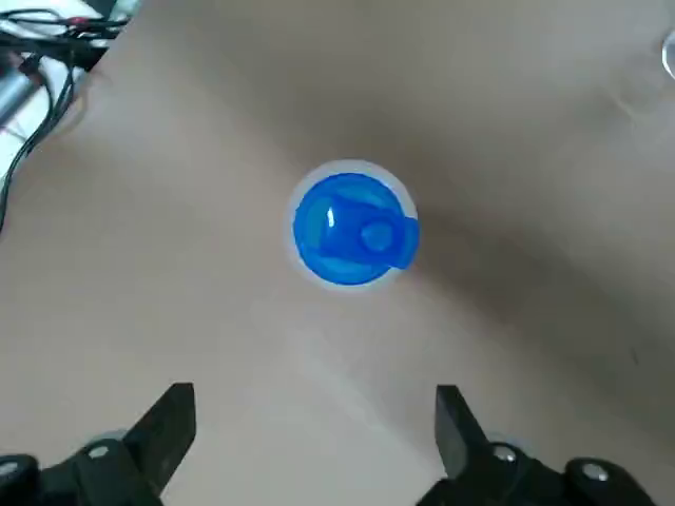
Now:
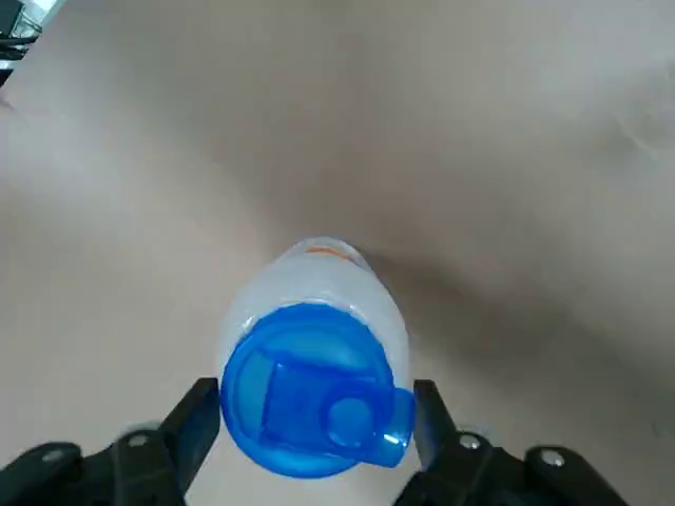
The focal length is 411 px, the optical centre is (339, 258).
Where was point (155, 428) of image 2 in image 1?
on the gripper
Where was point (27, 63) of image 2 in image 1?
[119, 41]
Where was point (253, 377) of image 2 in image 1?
[316, 210]
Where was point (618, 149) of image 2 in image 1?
[604, 111]
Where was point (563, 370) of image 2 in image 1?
[555, 302]
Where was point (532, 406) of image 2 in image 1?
[528, 333]
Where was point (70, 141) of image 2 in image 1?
[149, 104]
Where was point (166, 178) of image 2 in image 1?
[224, 134]
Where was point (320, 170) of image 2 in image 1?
[350, 128]
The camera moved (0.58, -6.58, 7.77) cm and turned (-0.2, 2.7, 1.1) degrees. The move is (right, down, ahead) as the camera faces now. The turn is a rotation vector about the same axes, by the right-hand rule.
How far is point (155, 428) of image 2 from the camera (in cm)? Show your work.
In image 1: it moves with the camera, so can't triangulate
Depth ≈ 11.1 cm
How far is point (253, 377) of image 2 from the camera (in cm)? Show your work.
In image 1: (316, 210)
Lens distortion: small
Corrected for the turn = (316, 210) rotated by (0.2, -2.7, -1.1) degrees = (296, 209)
Parallax in y = 209 − 377 = -168 px
Pixels from centre = 209 − 258 = -49 px
Depth = (focal length × move down − pixels from centre × move ahead) / parallax = (411 × (-6.58) − (-49) × 7.77) / (-168) = (-2704.38 − (-380.73)) / (-168) = -2323.65 / (-168) = 13.8 cm
